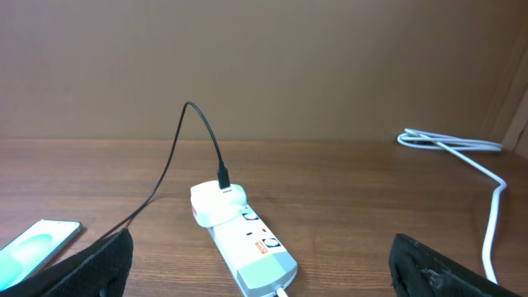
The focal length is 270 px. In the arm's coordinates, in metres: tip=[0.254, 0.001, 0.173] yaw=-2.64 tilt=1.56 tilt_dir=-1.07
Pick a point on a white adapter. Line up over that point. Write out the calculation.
White adapter: pixel (261, 263)
Spot straight below the gripper: below the image
Gap right in the image ~ 0.001 m
Gap up in the image ~ 0.135 m
Image right, in the arm's axes = (cos(yaw), sin(yaw)) = (cos(-2.64), sin(-2.64)) = (-0.877, -0.481)
Image up, in the arm's axes = (-sin(yaw), cos(yaw)) = (0.481, -0.877)
Move = gap right * image right + gap up * image up = 0.001 * (-0.877, -0.481) + 0.135 * (0.481, -0.877) = (0.064, -0.119) m
Target = tip + move = (0.254, 0.001) + (0.064, -0.119) = (0.318, -0.118) m
Distance to move = sqrt(0.064**2 + (-0.119)**2) = 0.135 m
Lined up before the move (within 0.02 m)? 0.135 >= 0.02, so no
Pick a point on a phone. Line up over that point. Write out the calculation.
Phone: pixel (26, 255)
Spot straight below the gripper: below the image
Gap right in the image ~ -0.279 m
Gap up in the image ~ 0.160 m
Image right, in the arm's axes = (cos(yaw), sin(yaw)) = (cos(-2.64), sin(-2.64)) = (-0.877, -0.481)
Image up, in the arm's axes = (-sin(yaw), cos(yaw)) = (0.481, -0.877)
Move = gap right * image right + gap up * image up = -0.279 * (-0.877, -0.481) + 0.160 * (0.481, -0.877) = (0.322, -0.006) m
Target = tip + move = (0.254, 0.001) + (0.322, -0.006) = (0.576, -0.005) m
Distance to move = sqrt(0.322**2 + (-0.006)**2) = 0.322 m
Lined up before the move (within 0.02 m)? 0.322 >= 0.02, so no
